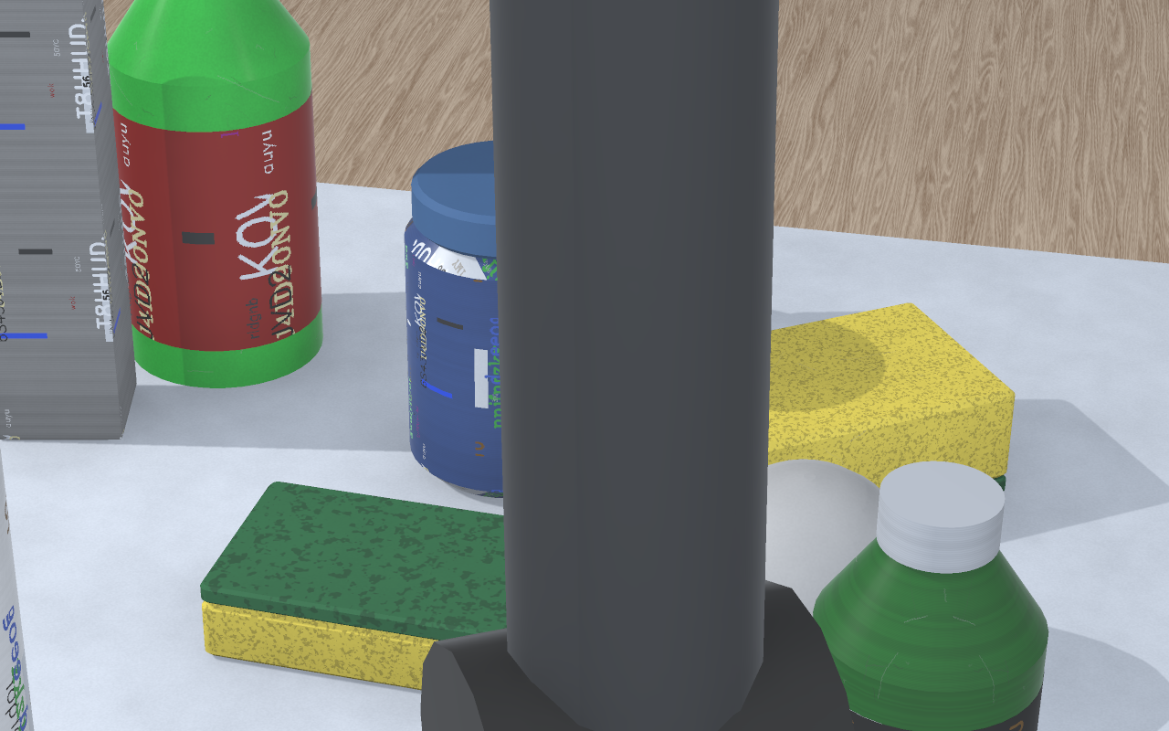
Less than 40 cm between the lens and the surface at (x=792, y=535)?
Answer:
no
Less than 100 cm between the lens and the sponge @ (x=352, y=583)?
Answer:
yes
Less than 40 cm between the lens and the surface at (x=400, y=566)?
Answer:
no
Less than 40 cm between the lens and the bottle @ (x=936, y=612)?
Answer:
no
Less than 200 cm between the lens and the surface at (x=1134, y=9)?
Answer:
no
Less than 34 cm between the lens and the surface at (x=474, y=238)?
Answer:
no
Distance of the surface at (x=715, y=391) from the lens?
Answer:
41.0 cm
is the surface at (x=36, y=462) closer than 200 cm to the camera
Answer:
yes
